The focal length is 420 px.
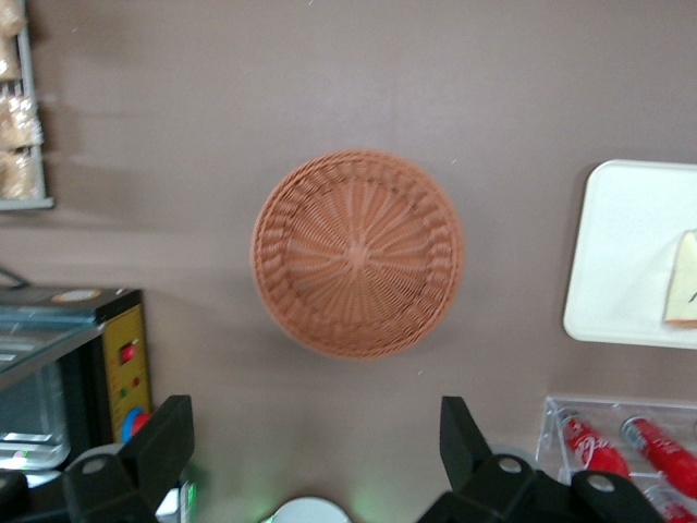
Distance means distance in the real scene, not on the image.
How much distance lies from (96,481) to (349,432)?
64.4 cm

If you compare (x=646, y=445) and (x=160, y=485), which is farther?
(x=646, y=445)

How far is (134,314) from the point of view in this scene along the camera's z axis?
64.6 centimetres

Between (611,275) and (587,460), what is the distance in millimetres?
265

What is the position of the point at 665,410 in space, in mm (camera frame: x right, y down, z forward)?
(497, 226, 663)

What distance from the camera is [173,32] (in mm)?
591

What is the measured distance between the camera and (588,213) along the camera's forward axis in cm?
60.8

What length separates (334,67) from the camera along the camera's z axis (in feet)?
1.931

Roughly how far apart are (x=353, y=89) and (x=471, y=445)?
1.852 feet

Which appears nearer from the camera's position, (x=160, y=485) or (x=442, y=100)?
(x=160, y=485)

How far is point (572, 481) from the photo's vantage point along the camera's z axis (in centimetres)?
9.9

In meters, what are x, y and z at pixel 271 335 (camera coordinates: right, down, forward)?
(-0.127, 0.108, 0.673)

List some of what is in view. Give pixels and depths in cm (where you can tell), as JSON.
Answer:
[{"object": "sandwich", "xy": [684, 294]}, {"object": "basket", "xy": [358, 253], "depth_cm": 62.8}, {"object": "tray", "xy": [620, 251], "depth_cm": 61.7}]

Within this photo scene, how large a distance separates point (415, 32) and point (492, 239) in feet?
1.015

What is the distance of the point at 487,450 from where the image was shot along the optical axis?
11.5cm

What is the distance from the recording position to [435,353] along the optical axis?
665 millimetres

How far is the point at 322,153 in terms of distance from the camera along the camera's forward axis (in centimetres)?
61.3
